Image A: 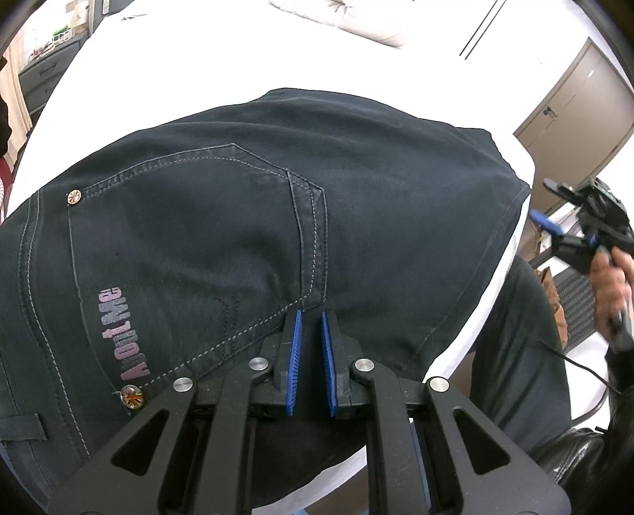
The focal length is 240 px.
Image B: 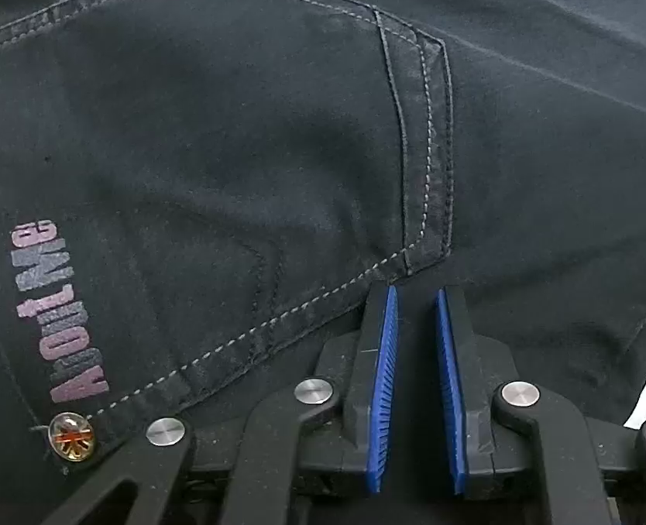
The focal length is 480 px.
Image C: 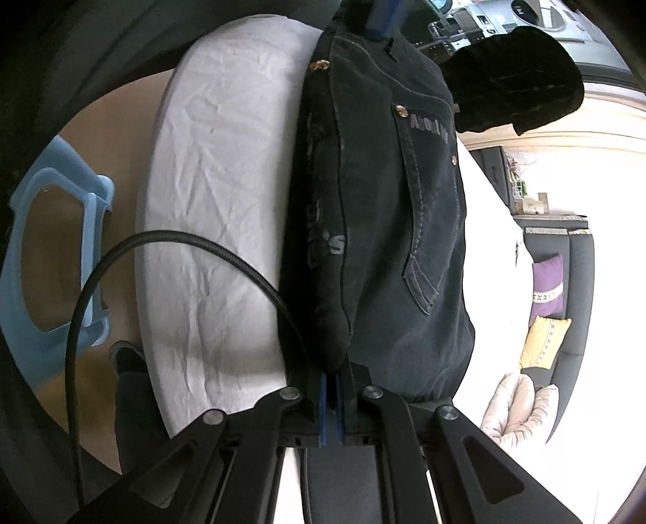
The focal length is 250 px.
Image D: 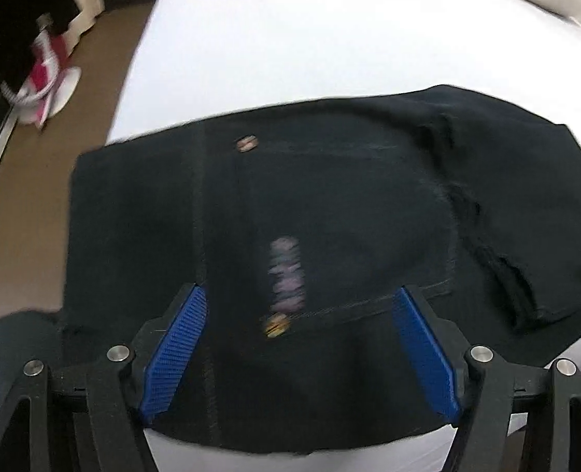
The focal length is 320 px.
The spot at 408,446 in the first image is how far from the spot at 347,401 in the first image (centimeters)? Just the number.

2.7

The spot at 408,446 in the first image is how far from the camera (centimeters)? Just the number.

4.6

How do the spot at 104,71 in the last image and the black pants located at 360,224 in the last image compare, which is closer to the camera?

black pants located at 360,224 in the last image

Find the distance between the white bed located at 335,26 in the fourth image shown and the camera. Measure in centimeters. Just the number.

39.0

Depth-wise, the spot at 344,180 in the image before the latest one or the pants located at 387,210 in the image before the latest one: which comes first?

spot at 344,180 in the image before the latest one

